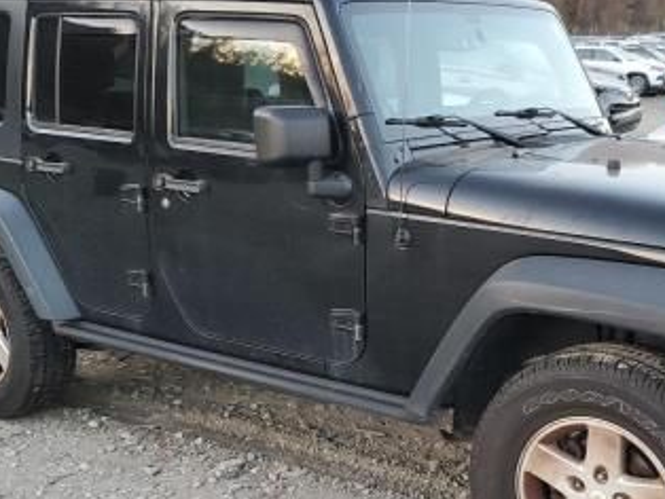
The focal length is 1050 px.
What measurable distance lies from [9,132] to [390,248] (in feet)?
6.92

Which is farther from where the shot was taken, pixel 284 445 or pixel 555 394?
pixel 284 445

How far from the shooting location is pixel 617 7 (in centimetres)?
6236

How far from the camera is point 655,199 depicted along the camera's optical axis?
120 inches

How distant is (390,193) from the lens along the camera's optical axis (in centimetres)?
340

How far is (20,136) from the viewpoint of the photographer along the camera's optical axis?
15.3ft

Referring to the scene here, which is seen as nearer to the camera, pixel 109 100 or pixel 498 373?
pixel 498 373

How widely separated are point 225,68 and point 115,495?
1704 millimetres

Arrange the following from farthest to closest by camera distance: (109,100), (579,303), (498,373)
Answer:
(109,100) → (498,373) → (579,303)

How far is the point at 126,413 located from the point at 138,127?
153 centimetres

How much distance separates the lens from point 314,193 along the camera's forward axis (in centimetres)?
353

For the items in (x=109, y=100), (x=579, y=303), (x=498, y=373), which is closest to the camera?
(x=579, y=303)

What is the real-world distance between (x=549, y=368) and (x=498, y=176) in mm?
640

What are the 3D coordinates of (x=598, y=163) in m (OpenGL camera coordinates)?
(0.90, 0.29, -3.49)

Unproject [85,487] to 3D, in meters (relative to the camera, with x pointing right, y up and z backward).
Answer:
(-0.98, -0.95, -4.22)

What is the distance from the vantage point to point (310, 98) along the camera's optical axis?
357cm

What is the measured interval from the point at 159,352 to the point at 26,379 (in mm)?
830

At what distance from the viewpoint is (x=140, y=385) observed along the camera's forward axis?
5363mm

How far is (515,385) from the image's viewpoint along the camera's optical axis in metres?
3.16

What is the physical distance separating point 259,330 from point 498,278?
1.11 meters

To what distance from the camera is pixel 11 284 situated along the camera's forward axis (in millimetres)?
4740

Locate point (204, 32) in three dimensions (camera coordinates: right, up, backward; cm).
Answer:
(-46, 79, -393)

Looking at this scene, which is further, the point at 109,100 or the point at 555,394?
the point at 109,100
